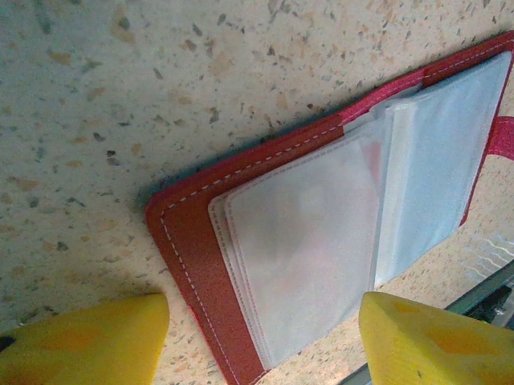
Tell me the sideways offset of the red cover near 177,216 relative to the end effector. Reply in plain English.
0.020 metres left.
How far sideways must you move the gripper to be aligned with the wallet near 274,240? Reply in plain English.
0.004 metres right.
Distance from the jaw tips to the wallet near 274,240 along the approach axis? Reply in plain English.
0.008 metres or so.
